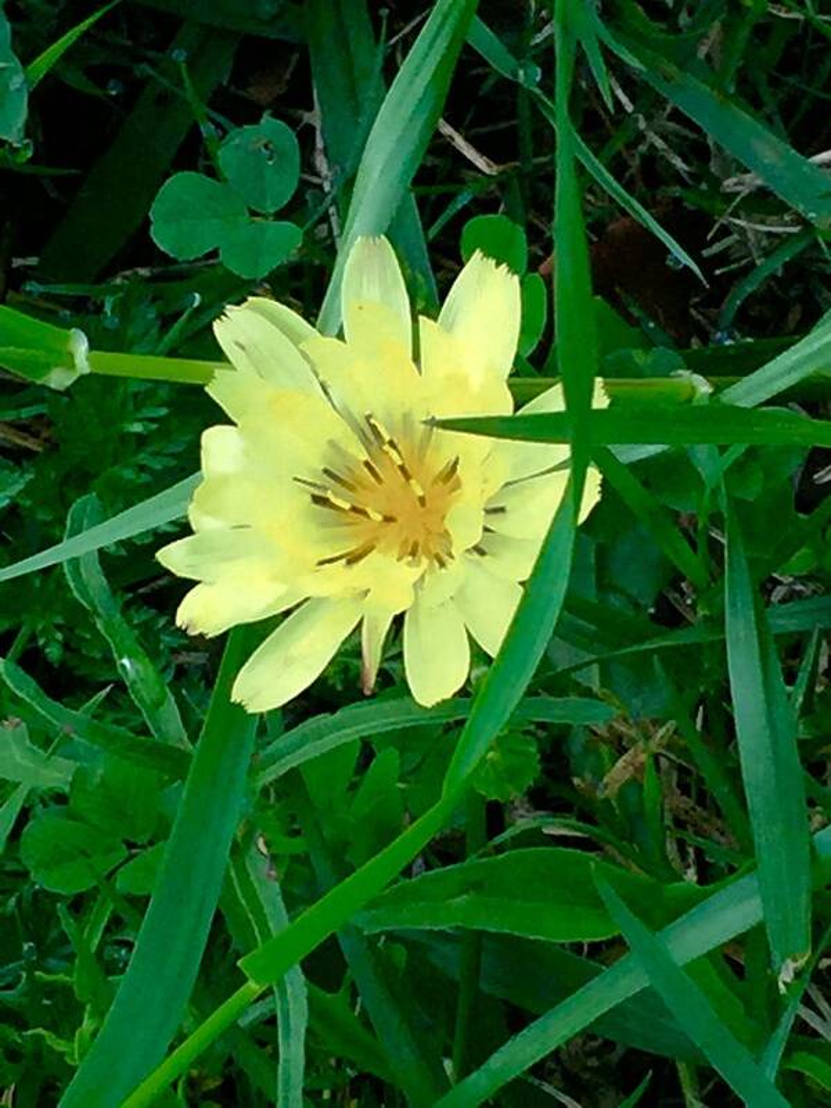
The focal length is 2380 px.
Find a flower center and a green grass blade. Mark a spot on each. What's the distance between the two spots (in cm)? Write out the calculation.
Flower center: pixel (388, 497), depth ≈ 19.9 cm
Green grass blade: pixel (766, 763), depth ≈ 20.5 cm
Offset in the image plane ≈ 4.0 cm
Depth offset = 20.5 - 19.9 = 0.6 cm
Total distance = √(offset in the image plane² + depth offset²) = √(4.0² + 0.6²) = 4.0 cm
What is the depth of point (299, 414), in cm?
19.4
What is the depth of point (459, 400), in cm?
18.8
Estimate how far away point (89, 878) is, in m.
0.230
